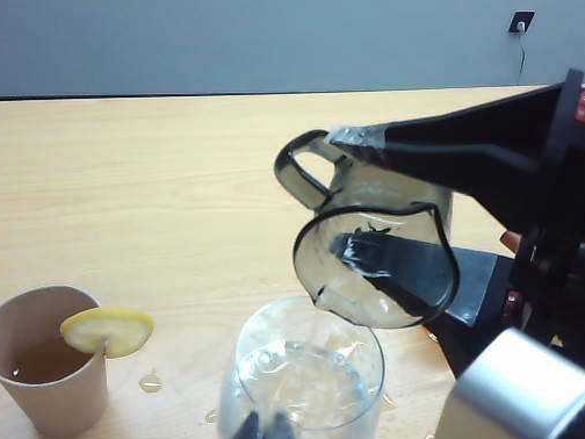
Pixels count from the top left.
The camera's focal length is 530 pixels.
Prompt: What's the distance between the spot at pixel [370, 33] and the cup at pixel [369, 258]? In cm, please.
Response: Close to 199.8 cm.

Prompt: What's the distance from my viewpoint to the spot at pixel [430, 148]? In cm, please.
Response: Somewhere near 16.9 cm.

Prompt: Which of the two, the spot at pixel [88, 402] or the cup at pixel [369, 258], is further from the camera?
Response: I think the spot at pixel [88, 402].

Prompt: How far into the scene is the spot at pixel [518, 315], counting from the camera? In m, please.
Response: Depth: 0.193 m.

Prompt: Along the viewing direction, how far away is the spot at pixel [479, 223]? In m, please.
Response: 0.604 m from the camera.

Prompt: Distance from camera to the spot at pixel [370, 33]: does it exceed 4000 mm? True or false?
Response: false

